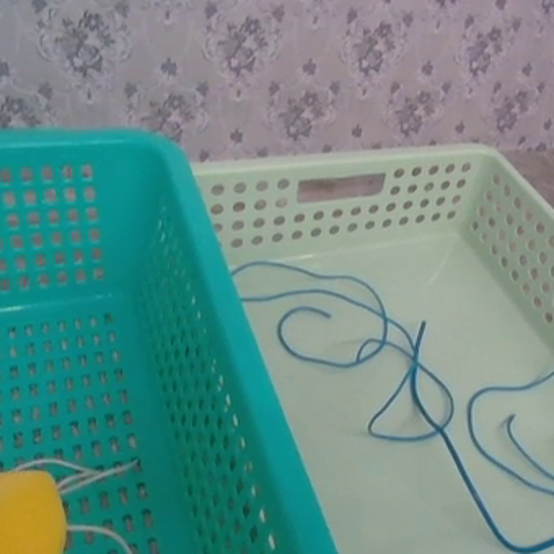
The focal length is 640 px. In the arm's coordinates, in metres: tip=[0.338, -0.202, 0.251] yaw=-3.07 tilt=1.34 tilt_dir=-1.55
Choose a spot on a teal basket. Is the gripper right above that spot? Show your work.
Teal basket: at (38, 290)
Where the gripper would land: below the image
Gap right in the image ≈ -0.166 m
Gap up in the image ≈ 0.239 m
Image right, in the arm's axes = (cos(yaw), sin(yaw)) = (cos(-3.07), sin(-3.07)) = (-0.997, -0.072)
Image up, in the arm's axes = (-sin(yaw), cos(yaw)) = (0.072, -0.997)
Move = gap right · image right + gap up · image up = -0.166 · (-0.997, -0.072) + 0.239 · (0.072, -0.997) = (0.183, -0.226) m
New position = tip + move = (0.338, -0.202) + (0.183, -0.226) = (0.521, -0.428) m
Length of the move = √(0.183² + (-0.226)²) = 0.291 m
Lined up (within 0.02 m)? 0.291 ≥ 0.02, so no
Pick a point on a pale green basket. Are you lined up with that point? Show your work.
Pale green basket: at (468, 255)
Where the gripper would land: below the image
Gap right in the image ≈ 0.120 m
Gap up in the image ≈ 0.356 m
Image right, in the arm's axes = (cos(yaw), sin(yaw)) = (cos(-3.07), sin(-3.07)) = (-0.997, -0.072)
Image up, in the arm's axes = (-sin(yaw), cos(yaw)) = (0.072, -0.997)
Move = gap right · image right + gap up · image up = 0.120 · (-0.997, -0.072) + 0.356 · (0.072, -0.997) = (-0.094, -0.364) m
New position = tip + move = (0.338, -0.202) + (-0.094, -0.364) = (0.244, -0.566) m
Length of the move = √((-0.094)² + (-0.364)²) = 0.376 m
Lined up (within 0.02 m)? 0.376 ≥ 0.02, so no
